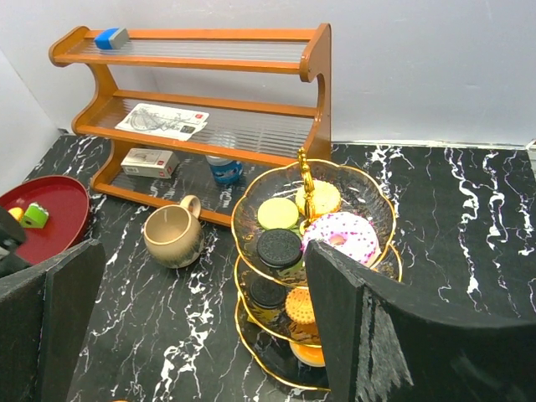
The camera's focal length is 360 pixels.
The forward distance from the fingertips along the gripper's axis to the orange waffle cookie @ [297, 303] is 10.5 centimetres.
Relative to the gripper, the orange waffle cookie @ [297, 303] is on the right.
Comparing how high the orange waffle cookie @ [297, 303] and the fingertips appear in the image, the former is lower.
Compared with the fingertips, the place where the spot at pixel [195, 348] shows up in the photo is lower.
